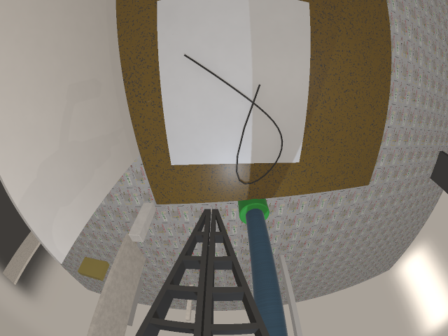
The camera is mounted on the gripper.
Distance of the point at 230,107 from the lens? Round it.
0.39 m.
Tell me the distance from the viewpoint to the point at 171,75. Round it.
0.35 m.
The point at 144,76 and the point at 255,59: distance? Round it.
0.25 m.
Which is closer to the camera if you compare the point at 255,59 and the point at 179,131?
The point at 255,59.
how far away is the point at 131,90 from the camera in this shot
Round it.
0.37 m.
